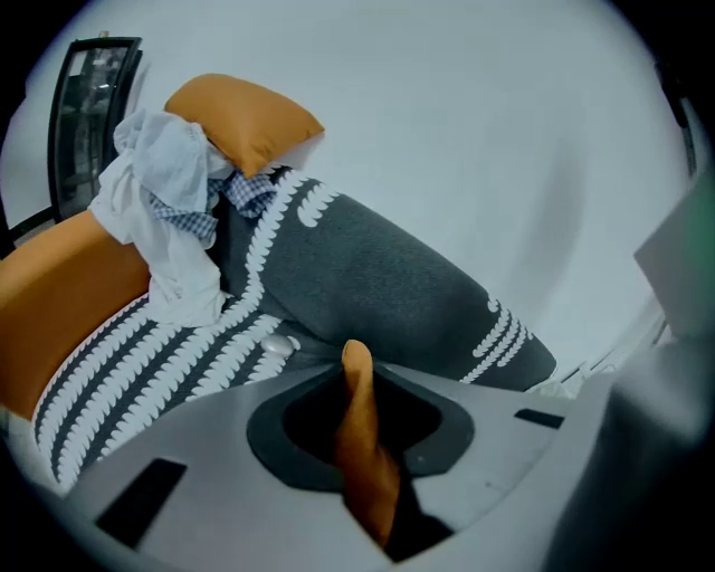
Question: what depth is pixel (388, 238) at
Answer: That's 0.311 m.

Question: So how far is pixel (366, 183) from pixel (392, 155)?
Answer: Just about 0.078 m.

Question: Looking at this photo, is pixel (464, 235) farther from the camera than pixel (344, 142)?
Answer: yes

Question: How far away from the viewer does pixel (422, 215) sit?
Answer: Close to 0.338 m.

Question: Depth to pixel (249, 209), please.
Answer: Close to 0.262 m.

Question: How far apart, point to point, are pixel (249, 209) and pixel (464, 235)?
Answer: Estimated: 0.452 m.

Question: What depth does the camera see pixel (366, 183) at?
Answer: Somewhere near 0.323 m.

